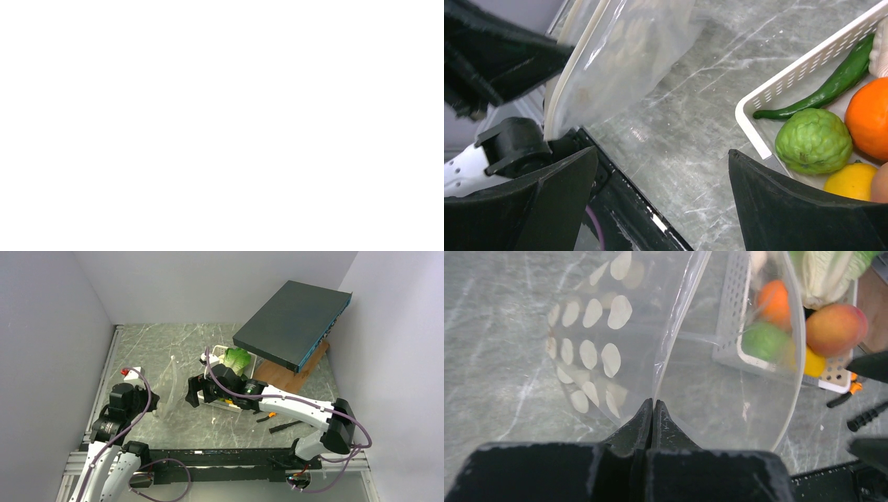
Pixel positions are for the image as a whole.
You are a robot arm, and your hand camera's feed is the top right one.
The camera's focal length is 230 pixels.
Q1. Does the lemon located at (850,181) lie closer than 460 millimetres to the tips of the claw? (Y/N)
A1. Y

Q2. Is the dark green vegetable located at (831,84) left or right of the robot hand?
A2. Right

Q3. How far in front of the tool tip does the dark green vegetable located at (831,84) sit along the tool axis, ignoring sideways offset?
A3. 119 millimetres

